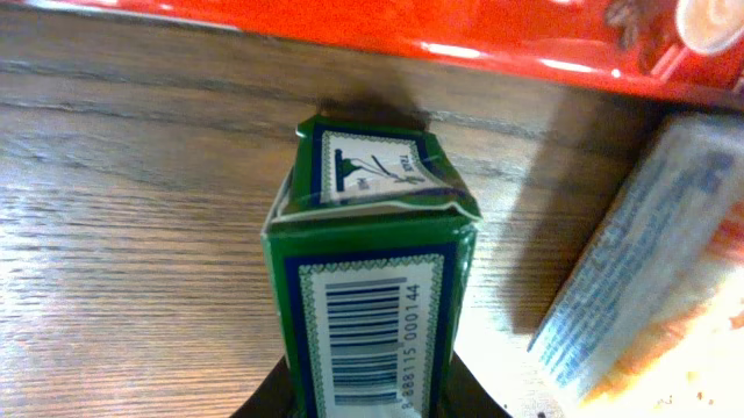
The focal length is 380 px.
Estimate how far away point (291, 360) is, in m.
0.055
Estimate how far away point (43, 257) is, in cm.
7.2
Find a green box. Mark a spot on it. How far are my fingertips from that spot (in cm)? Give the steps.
Where the fingertips would meet: at (369, 343), depth: about 9.5 cm
Green box: at (367, 236), depth: about 4.7 cm
Forward = object depth - fingertip depth = 4.7 - 9.5 = -4.8 cm
Right of the fingertips: about 0.0 cm
Down from the fingertips: about -3.0 cm
Straight-line distance = sqrt(forward^2 + right^2 + down^2) = sqrt((-4.8)^2 + 0.0^2 + (-3.0)^2) = 5.7 cm
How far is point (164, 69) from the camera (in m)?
0.060
